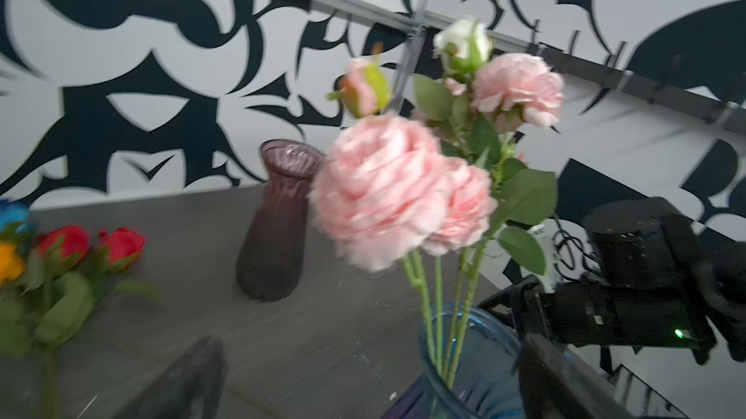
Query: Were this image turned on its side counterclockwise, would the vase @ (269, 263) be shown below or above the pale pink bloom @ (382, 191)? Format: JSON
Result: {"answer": "below"}
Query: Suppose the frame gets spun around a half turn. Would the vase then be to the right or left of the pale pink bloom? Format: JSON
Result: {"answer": "right"}
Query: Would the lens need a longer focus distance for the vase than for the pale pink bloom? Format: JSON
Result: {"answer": "yes"}
